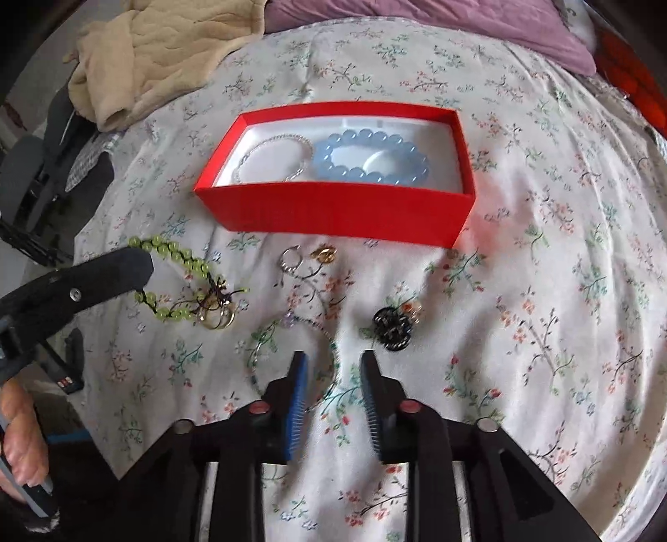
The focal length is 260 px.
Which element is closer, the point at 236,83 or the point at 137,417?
the point at 137,417

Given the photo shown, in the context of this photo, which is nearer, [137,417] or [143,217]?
[137,417]

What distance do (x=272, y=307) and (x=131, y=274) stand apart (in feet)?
0.331

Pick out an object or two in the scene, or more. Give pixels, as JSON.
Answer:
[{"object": "slim chain bracelet", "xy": [300, 346]}, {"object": "green beads", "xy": [184, 261]}]

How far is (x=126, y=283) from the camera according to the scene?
83 mm

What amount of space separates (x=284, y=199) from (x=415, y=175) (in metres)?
0.083

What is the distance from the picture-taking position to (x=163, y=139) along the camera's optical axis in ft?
1.065

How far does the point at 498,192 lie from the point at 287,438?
0.218 meters

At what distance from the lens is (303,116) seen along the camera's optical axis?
172mm

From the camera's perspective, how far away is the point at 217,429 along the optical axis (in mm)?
68

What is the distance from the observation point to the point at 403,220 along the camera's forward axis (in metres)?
0.147

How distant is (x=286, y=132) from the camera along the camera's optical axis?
178 mm

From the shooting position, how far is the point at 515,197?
0.529ft

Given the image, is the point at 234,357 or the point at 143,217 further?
the point at 143,217

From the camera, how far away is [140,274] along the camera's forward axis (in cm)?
8.9

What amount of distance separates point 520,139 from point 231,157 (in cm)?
27.5

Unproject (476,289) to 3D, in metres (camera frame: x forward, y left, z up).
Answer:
(0.146, -0.090, 0.002)

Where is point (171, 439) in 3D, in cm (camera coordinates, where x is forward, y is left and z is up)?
(5.8, 5.0, -4.5)
